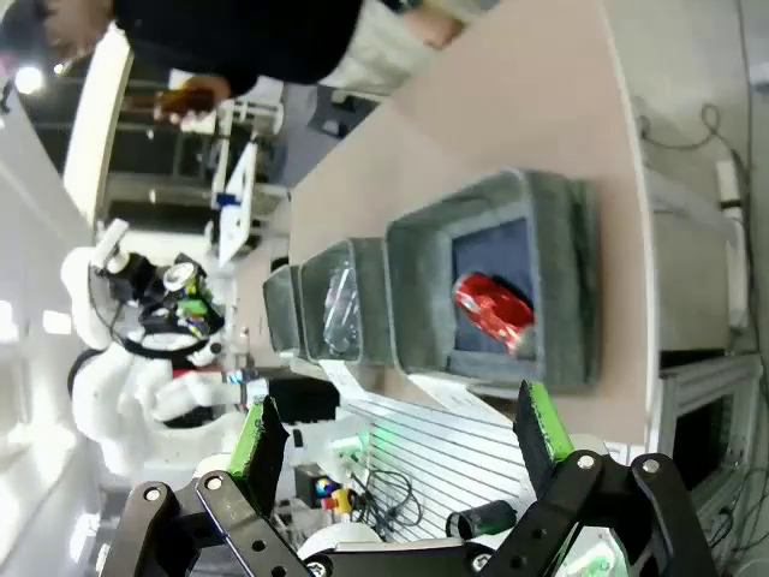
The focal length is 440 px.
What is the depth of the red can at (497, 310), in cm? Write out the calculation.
True size ~ 6.2 cm
Edges: (481, 331), (514, 291)
Size in pixels = sqrt((514 - 481)**2 + (331 - 291)**2) = 52 px
Distance = focal length * true size / size in pixels = 440 * 6.2 / 52 = 52.5 cm
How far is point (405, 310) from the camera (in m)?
0.63
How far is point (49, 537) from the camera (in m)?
2.42
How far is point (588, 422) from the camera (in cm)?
41.5
